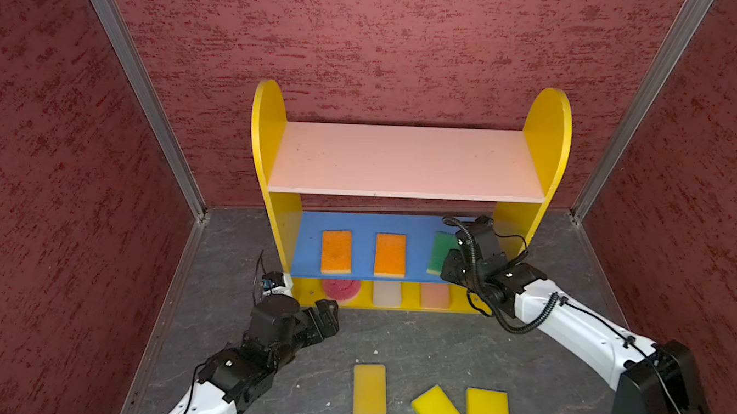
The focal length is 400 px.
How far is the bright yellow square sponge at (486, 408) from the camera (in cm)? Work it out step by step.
Endpoints: (465, 406), (508, 410)
Actual span ≈ 9.0 cm
Apparent span = √((508 − 465)² + (410 − 406)²) = 43 px
Distance = focal length × actual span / apparent span = 400 × 9.0 / 43 = 83.7 cm
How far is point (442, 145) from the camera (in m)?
0.791
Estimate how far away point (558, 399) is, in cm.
87.3
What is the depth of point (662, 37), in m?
0.880
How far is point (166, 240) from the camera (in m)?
1.095
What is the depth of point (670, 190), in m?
0.906
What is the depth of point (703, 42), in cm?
82.1
